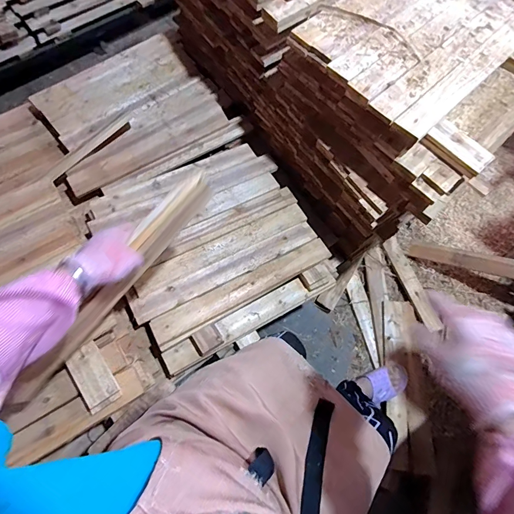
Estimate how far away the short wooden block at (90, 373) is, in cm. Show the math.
Edge pixels: (77, 350), (108, 405)
Real span ≈ 12.2 cm
Span in the image = √((108 - 77)² + (405 - 350)²) = 63 px
Focal length ≈ 360 px
Depth = focal length × real span / span in the image = 360 × 12.2 / 63 = 69.7 cm
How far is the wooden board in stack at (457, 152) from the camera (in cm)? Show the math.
Edge pixels: (430, 129), (483, 169)
Real span ≈ 13.9 cm
Span in the image = √((483 - 430)² + (169 - 129)²) = 66 px
Depth = focal length × real span / span in the image = 360 × 13.9 / 66 = 75.8 cm
